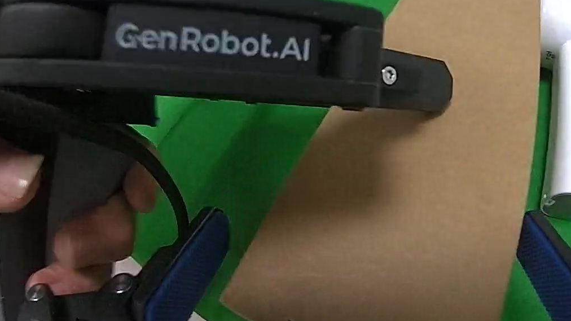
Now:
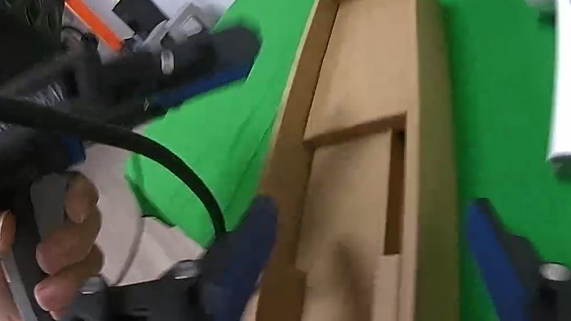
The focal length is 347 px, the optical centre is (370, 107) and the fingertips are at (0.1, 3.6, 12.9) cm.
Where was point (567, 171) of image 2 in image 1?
[558, 206]
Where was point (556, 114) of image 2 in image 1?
[563, 158]
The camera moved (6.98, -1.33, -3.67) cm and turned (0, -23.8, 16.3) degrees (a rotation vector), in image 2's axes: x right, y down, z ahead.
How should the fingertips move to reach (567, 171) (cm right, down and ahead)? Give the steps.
Same point in image 1: (558, 206)
Lens distortion: too large to triangulate
Estimated depth ≈ 13.6 cm
Right of the camera ≈ 8.9 cm
Down from the camera ≈ 2.8 cm
From the fingertips = (right, down, depth) - fingertips = (8.9, 2.8, 13.6) - (0.1, 3.6, 12.9) = (8.8, -0.8, 0.7) cm
Would closing now pinch that exact spot? no
